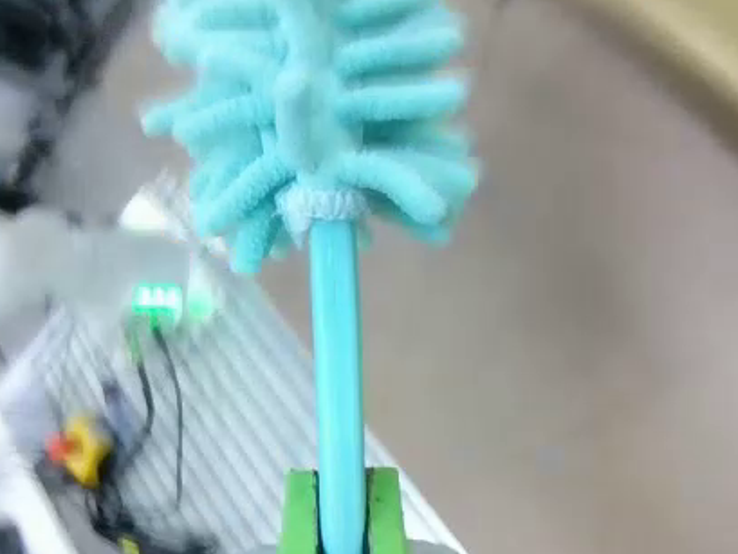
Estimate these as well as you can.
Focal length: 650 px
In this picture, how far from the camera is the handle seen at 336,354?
12.5 cm, roughly.
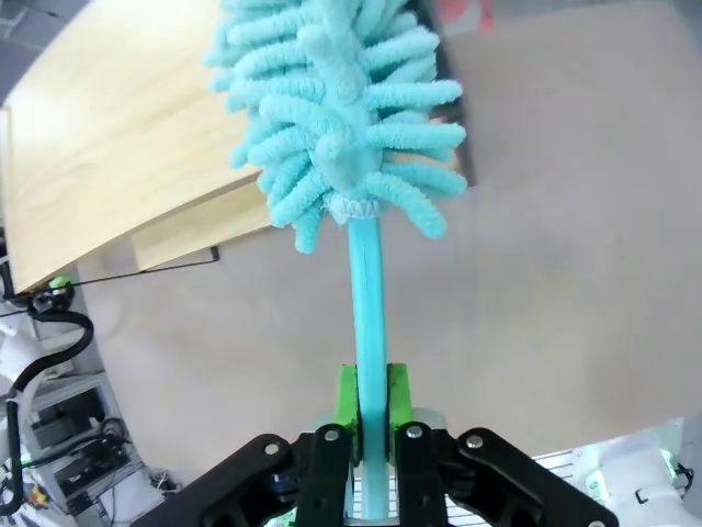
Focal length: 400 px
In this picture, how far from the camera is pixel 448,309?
50.6 cm, roughly.
